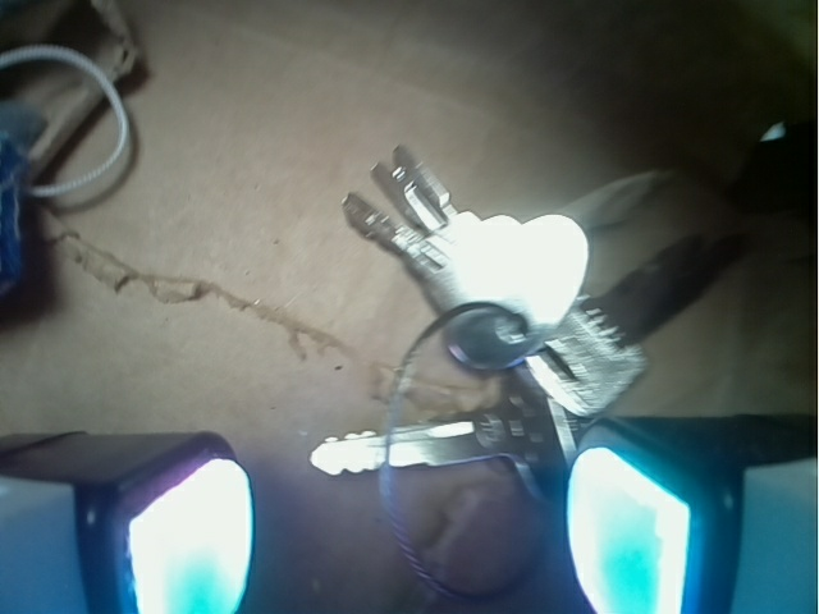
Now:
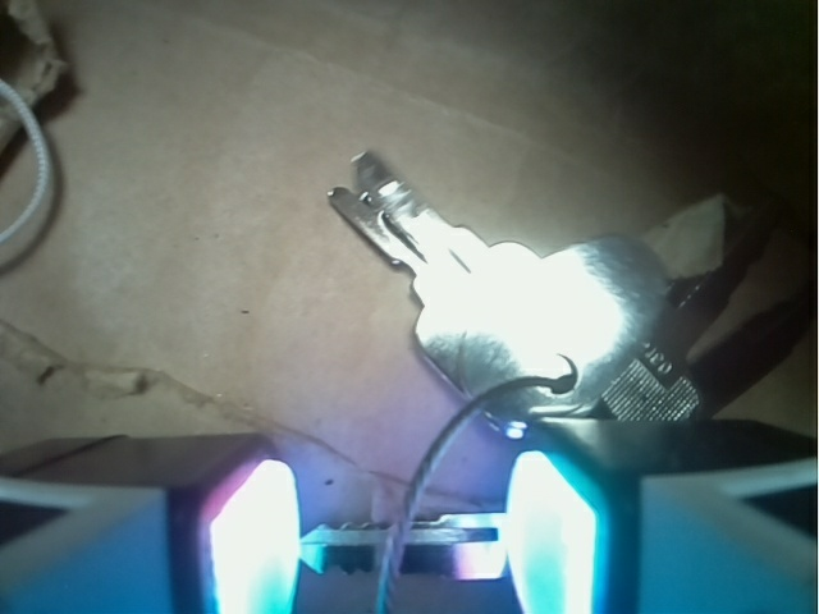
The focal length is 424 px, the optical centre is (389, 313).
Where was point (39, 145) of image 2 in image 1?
[119, 112]
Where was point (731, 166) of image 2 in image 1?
[654, 138]
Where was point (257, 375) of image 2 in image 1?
[285, 288]
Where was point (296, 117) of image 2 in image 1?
[316, 99]
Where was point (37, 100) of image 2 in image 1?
[118, 78]
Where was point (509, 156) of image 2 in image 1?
[478, 130]
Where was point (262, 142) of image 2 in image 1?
[291, 117]
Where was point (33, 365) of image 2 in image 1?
[113, 275]
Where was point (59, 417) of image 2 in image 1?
[131, 316]
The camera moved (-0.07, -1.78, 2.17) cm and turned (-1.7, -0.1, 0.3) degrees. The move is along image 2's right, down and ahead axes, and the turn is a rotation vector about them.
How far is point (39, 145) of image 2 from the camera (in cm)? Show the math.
In image 1: (119, 112)
Lens distortion: too large to triangulate
Depth by eye ~ 6.4 cm
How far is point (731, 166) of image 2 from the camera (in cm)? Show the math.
In image 1: (654, 138)
Lens distortion: too large to triangulate
Depth by eye ~ 7.3 cm
